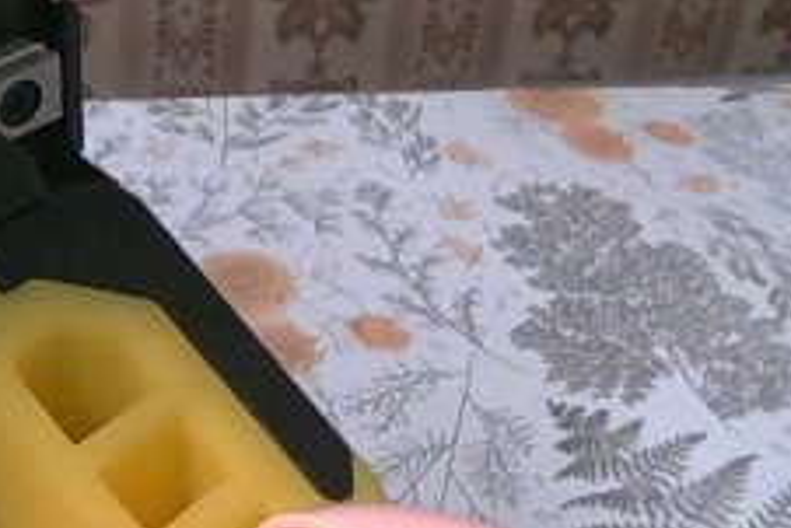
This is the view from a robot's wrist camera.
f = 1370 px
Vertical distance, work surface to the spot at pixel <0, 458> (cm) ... 21
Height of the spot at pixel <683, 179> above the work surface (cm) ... 0
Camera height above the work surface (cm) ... 29
